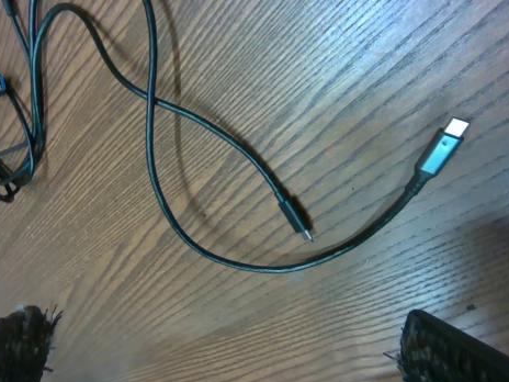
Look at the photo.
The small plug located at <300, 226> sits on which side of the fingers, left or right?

Right.

